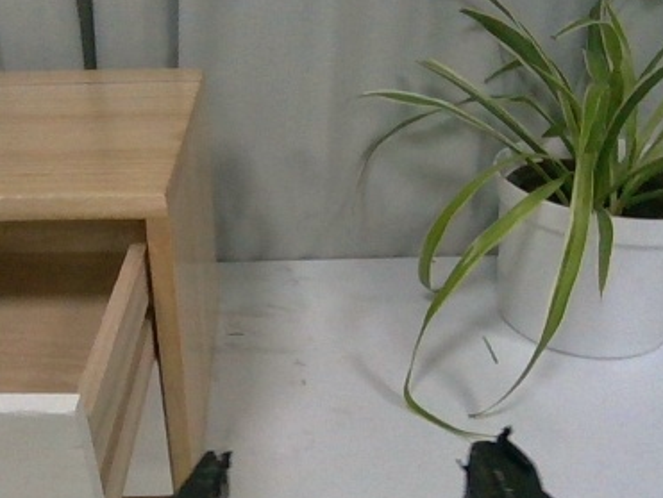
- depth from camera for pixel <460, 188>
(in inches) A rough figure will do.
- 26 in.
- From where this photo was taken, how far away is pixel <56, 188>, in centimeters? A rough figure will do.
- 31 cm.
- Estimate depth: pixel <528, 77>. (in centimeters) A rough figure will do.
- 60 cm.
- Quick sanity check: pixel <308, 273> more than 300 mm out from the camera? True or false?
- True.
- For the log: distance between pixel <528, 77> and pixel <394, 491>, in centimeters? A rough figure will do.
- 35 cm.
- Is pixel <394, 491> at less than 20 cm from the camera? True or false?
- False.
